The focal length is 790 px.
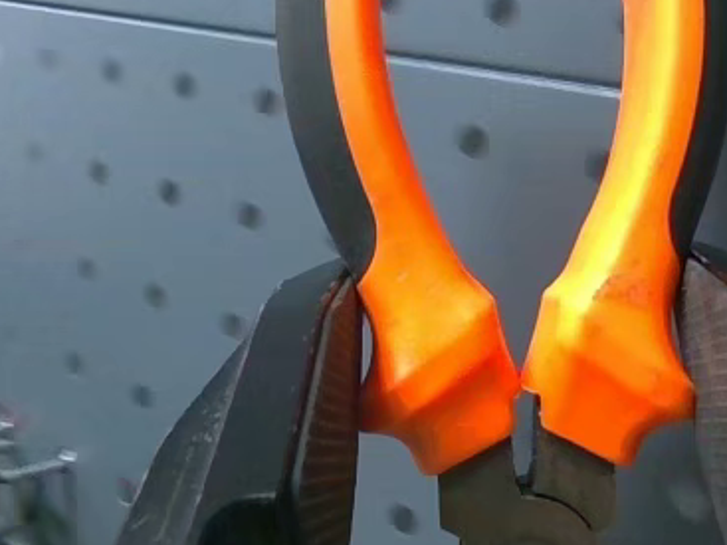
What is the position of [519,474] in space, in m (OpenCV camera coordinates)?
(0.018, 0.023, 0.089)

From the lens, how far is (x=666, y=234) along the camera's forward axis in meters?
0.09

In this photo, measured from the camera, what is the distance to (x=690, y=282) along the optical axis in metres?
0.09

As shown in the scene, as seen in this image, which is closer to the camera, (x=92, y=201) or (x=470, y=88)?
(x=470, y=88)

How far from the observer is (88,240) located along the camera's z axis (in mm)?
201

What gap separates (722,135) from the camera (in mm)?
86

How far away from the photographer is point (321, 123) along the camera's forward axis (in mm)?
87

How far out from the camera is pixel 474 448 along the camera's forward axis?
90 mm

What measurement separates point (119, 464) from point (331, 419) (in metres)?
0.14

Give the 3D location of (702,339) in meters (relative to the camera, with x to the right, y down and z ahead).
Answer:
(0.039, 0.008, 0.086)

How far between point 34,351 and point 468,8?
0.15 metres

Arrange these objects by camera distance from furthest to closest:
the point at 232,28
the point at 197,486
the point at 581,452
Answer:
1. the point at 232,28
2. the point at 581,452
3. the point at 197,486

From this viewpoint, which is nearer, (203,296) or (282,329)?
(282,329)

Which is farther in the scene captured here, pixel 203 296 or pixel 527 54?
pixel 203 296

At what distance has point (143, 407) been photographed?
198mm

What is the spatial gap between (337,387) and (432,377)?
1.1 centimetres

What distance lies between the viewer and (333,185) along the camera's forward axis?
0.09 metres

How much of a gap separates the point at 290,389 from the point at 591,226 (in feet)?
0.13

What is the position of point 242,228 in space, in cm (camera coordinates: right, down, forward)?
(-2.6, -1.0, 17.5)

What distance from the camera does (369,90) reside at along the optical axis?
8.6 centimetres

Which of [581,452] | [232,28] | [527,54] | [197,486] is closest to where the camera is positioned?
[197,486]

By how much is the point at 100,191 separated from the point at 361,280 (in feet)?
0.42

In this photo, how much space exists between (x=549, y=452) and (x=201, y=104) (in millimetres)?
121
